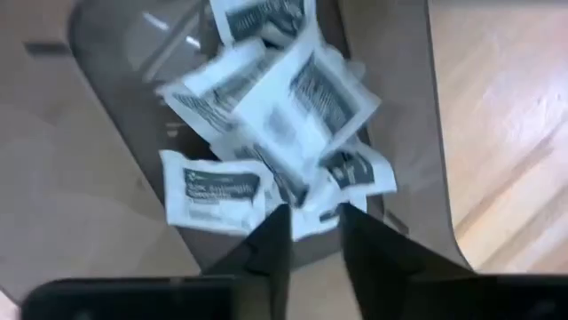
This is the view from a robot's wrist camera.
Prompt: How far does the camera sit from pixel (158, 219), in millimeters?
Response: 158

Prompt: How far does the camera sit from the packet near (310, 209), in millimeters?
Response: 149

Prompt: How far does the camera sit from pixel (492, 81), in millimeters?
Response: 162

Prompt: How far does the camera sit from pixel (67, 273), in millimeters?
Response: 161

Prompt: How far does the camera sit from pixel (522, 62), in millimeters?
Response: 161

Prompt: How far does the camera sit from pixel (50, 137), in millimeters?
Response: 134

